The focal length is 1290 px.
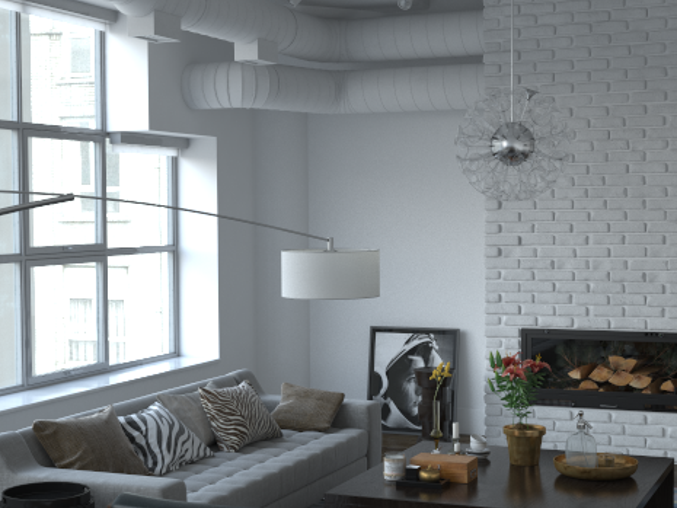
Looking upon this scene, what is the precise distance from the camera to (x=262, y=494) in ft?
19.7

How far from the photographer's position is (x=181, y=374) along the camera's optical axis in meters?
8.63

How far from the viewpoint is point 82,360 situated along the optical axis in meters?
39.9

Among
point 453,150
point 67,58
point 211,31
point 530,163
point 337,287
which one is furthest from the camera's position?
point 67,58

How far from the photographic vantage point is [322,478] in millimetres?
6708

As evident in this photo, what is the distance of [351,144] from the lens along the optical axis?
9660mm

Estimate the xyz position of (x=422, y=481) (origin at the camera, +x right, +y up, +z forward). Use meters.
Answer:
(0.38, -1.01, 5.77)

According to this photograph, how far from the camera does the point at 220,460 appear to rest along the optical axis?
640 centimetres

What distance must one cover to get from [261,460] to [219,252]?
294cm

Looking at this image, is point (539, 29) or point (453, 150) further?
point (453, 150)

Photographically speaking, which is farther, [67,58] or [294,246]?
[67,58]

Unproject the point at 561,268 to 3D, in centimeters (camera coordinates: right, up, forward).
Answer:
(146, -10, 851)

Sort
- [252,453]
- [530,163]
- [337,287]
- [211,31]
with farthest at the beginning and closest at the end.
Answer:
1. [211,31]
2. [252,453]
3. [530,163]
4. [337,287]

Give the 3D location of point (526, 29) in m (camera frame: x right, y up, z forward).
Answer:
(1.23, 1.47, 8.53)

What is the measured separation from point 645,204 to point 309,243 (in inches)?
105

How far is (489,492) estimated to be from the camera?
222 inches

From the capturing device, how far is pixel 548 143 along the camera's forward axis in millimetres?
6018

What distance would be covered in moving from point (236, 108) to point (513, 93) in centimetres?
352

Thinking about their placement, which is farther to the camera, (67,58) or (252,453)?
(67,58)

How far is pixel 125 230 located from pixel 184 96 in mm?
33725

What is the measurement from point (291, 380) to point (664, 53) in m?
3.61

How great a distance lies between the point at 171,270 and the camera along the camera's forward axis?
24975 mm

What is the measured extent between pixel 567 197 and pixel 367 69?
6.46ft
